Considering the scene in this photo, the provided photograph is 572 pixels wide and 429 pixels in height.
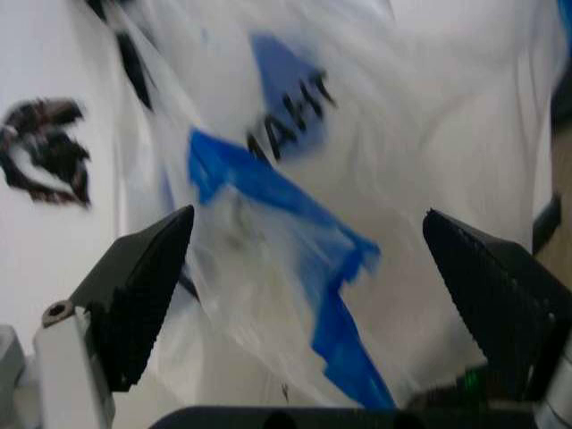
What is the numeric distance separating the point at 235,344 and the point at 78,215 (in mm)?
182

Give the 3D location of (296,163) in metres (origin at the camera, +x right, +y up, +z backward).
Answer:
(0.013, 0.042, -0.306)

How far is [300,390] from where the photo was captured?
1.204 feet

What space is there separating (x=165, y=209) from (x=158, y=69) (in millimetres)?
90

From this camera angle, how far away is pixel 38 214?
0.747 feet

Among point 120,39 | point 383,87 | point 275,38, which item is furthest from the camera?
point 383,87

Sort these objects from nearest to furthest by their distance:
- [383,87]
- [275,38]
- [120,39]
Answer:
[120,39] → [275,38] → [383,87]

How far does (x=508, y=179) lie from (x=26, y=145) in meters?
0.608

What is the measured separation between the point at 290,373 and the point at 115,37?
316mm

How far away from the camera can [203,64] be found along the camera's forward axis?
25.0 cm

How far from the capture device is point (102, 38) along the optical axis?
0.717ft

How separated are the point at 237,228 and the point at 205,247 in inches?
1.35

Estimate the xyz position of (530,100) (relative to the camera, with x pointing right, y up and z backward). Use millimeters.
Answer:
(378, 134, -442)

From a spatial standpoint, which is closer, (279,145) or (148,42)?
(148,42)

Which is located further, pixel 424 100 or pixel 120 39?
pixel 424 100

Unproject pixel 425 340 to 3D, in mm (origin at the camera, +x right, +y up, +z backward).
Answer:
(231, -150, -470)

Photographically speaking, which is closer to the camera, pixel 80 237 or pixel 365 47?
pixel 80 237

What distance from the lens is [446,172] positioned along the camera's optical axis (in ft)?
1.321

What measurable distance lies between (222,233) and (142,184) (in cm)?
8.0

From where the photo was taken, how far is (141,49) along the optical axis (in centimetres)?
22.9

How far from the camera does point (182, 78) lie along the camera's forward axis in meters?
0.246

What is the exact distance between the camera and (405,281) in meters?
0.420

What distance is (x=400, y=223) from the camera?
1.278 feet
